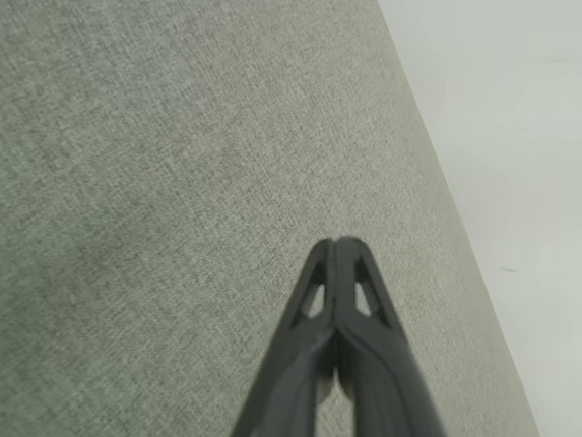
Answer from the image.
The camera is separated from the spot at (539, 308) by 25.6 in.
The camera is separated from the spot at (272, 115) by 8.0 in.
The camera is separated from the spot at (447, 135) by 22.5 in.
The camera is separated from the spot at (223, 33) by 7.5 in.
